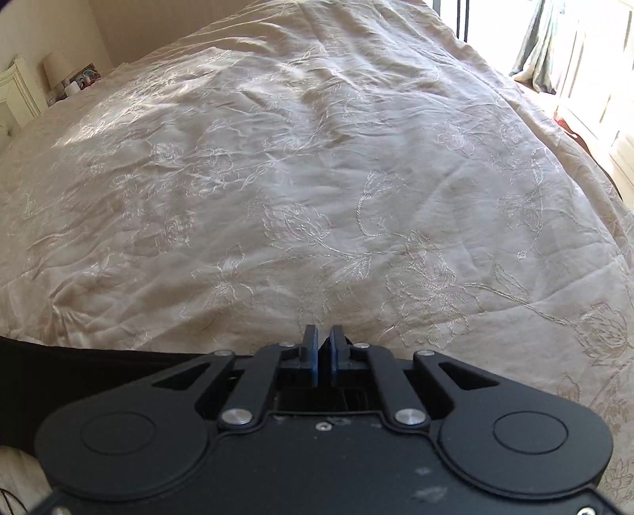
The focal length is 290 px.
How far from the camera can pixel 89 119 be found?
0.642 m

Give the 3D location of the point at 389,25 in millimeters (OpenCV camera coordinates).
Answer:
(169, -619, 587)

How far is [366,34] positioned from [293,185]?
1.816ft

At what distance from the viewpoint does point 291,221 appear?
26.1cm

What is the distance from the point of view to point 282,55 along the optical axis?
57.7cm

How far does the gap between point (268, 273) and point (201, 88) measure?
0.519 metres

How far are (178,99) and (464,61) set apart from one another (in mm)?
688

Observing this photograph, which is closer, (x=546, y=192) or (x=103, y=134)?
(x=546, y=192)

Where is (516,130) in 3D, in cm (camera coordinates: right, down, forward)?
(26.6, -18.0, 31.9)

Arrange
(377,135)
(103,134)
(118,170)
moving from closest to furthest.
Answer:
1. (377,135)
2. (118,170)
3. (103,134)

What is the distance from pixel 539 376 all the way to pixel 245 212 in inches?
11.28

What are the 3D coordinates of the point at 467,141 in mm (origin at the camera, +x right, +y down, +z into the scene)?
(173, -145, 311)

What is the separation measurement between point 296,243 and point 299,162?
11.6cm

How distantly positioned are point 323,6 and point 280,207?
2.609ft

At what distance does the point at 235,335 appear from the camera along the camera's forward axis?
8.19 inches

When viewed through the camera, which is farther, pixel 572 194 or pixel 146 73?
pixel 146 73

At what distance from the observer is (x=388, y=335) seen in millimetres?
196

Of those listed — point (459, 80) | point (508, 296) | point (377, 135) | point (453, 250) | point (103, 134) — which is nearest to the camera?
point (508, 296)

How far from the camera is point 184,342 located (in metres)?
0.210

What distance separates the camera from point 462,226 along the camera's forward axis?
240 millimetres

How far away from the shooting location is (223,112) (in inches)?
16.44

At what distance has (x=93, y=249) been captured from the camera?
29.2cm

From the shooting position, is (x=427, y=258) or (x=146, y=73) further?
(x=146, y=73)
